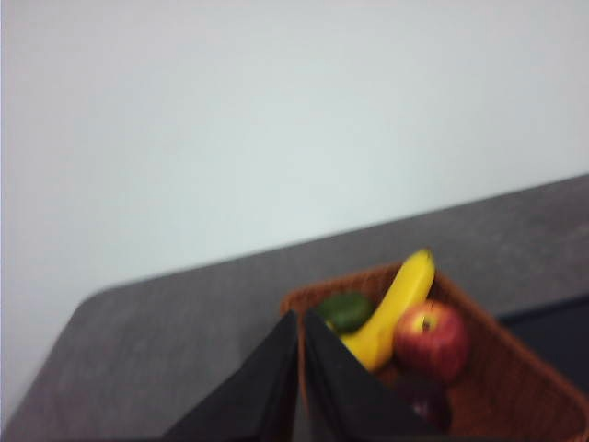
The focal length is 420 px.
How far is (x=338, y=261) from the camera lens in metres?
0.69

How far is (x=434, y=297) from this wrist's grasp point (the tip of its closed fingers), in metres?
0.38

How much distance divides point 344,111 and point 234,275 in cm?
33.7

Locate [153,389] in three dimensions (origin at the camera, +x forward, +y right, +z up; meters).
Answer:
(0.483, -0.170, -0.192)

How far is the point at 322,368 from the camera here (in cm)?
8.8

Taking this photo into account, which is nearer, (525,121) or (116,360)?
(116,360)

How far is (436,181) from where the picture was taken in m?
0.80

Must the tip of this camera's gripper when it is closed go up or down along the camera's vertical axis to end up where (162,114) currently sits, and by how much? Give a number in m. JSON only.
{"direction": "up", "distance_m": 0.197}

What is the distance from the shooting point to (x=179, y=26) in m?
0.62

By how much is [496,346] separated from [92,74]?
0.63 m

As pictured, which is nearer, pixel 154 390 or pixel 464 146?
pixel 154 390

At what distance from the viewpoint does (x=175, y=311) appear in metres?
0.63

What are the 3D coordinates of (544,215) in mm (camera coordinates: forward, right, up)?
(731, 422, 11)

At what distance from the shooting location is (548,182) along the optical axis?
0.86 m

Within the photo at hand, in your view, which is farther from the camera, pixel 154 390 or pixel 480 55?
pixel 480 55

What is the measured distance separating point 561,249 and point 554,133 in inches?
12.52

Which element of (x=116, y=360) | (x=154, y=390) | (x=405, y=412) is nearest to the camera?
(x=405, y=412)

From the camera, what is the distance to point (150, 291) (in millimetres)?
699

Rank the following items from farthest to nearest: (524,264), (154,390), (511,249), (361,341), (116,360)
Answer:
1. (511,249)
2. (524,264)
3. (116,360)
4. (154,390)
5. (361,341)

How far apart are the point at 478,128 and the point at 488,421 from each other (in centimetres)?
57.3

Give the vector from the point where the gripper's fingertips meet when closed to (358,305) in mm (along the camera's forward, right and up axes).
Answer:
(344, 63, -64)

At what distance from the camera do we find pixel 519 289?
1.777ft

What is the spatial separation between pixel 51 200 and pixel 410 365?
0.59 metres

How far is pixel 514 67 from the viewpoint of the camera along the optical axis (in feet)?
2.49

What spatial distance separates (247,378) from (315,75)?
0.66 m

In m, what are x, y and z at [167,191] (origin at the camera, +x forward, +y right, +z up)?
(0.699, -0.223, 0.051)

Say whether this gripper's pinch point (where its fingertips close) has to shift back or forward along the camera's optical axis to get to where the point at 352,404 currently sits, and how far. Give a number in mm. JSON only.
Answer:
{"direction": "back", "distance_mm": 48}
